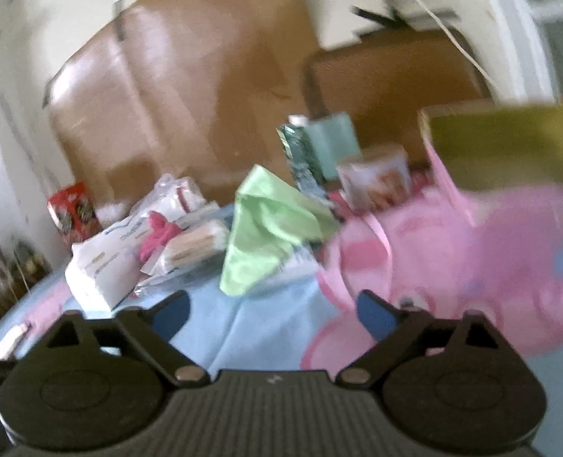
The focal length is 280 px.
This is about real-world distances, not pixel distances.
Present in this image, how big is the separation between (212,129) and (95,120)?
34.9cm

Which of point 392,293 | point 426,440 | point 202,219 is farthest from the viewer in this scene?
point 202,219

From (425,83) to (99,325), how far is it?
551mm

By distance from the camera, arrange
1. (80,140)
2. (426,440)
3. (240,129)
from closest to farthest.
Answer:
(426,440)
(240,129)
(80,140)

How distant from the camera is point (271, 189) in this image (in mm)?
255

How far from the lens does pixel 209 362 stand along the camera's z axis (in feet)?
0.58

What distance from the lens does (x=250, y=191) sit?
259 millimetres

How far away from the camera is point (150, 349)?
6.4 cm

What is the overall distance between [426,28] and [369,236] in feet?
1.46

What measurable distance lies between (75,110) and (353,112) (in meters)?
0.71

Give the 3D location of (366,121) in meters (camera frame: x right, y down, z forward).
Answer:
(0.156, -0.195, 0.468)

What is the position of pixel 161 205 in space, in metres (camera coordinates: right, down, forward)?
(-0.230, -0.044, 0.503)

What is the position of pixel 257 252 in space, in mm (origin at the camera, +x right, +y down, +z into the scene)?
(-21, 21, 248)

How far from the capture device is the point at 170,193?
50.9 centimetres

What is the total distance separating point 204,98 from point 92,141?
36.1cm

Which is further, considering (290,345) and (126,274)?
(126,274)

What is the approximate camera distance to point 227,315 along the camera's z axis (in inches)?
8.71

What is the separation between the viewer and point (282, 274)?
0.23 metres

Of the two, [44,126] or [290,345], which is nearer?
[290,345]

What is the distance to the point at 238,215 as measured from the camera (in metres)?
0.26

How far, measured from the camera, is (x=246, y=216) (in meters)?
0.26

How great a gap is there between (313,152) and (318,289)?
0.31 m

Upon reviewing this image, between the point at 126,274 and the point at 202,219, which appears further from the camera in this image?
the point at 202,219
